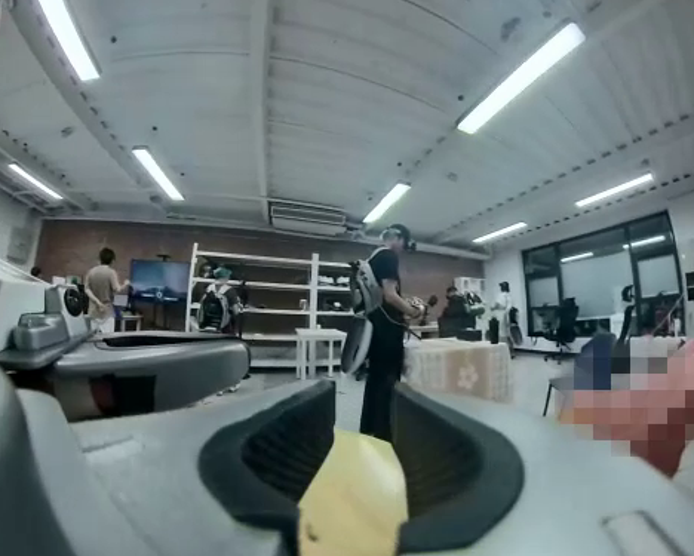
(1) Please report the distance between the lens and the point at (518, 398). Measure in metres. A rough figure will do. Number only.
Solution: 2.3
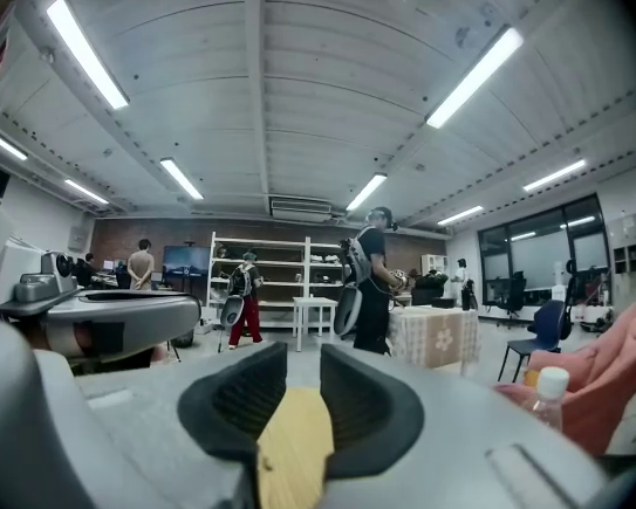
(2) Please report the distance between the lens and the point at (196, 170). Measure in metres. A rough figure will do. Number only.
Solution: 2.7
